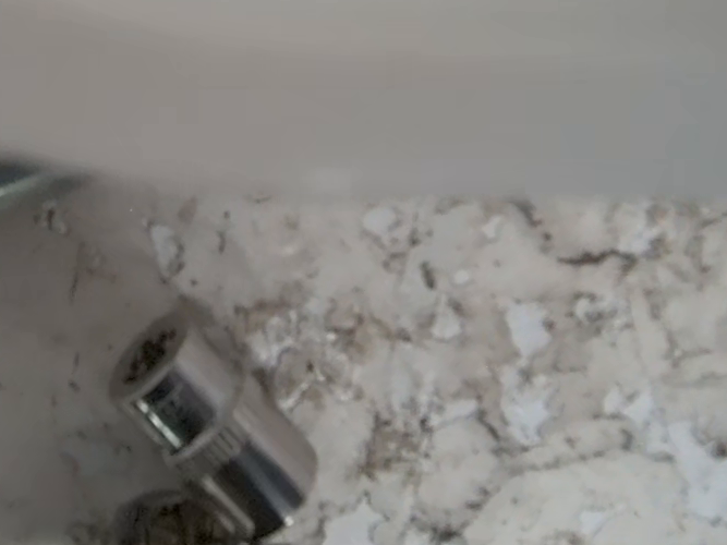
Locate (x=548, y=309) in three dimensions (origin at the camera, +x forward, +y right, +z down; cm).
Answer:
(12.5, 2.5, 0.4)

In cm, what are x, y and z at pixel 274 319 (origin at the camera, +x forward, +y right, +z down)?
(10.7, -1.3, 0.6)

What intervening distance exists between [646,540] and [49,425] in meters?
0.102

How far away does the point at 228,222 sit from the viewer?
0.099 m

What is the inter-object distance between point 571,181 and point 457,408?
35mm

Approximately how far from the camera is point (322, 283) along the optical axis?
0.108 m

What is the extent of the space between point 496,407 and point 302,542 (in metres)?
0.035

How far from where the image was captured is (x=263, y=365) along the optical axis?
109 millimetres

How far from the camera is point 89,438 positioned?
0.332 feet

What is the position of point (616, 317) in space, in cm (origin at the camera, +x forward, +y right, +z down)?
(13.1, 3.5, 0.5)

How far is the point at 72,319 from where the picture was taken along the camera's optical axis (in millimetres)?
94

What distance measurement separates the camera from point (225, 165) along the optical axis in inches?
3.77

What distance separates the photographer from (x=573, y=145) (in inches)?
4.60

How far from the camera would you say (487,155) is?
0.367 feet

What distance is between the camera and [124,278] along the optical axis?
0.313 feet
